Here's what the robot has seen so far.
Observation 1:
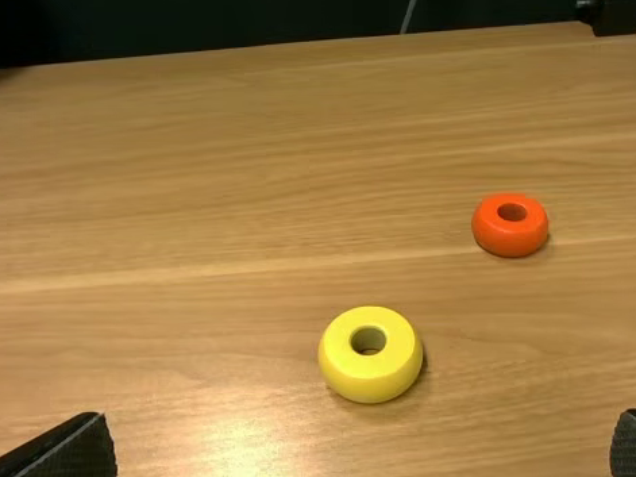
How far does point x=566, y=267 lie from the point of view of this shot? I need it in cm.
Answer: 28.6 cm
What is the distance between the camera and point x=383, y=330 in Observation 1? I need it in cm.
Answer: 24.2 cm
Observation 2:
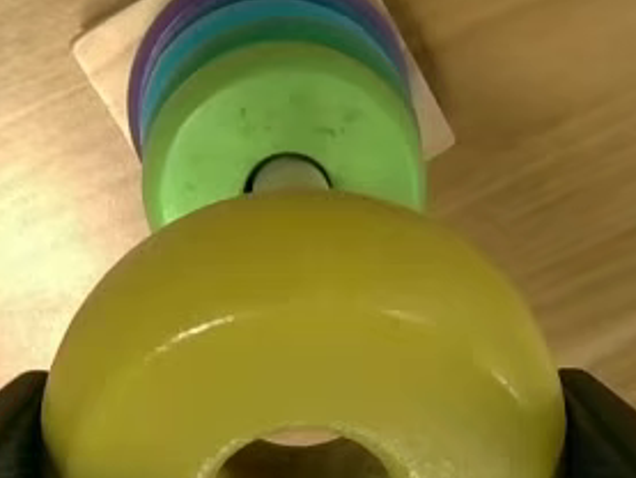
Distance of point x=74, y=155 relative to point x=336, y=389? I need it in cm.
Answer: 21.6 cm
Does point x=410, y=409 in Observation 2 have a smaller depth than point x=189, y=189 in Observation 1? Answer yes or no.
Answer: Yes
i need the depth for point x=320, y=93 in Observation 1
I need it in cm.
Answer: 48.3 cm
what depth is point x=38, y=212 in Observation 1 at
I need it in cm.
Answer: 38.3 cm
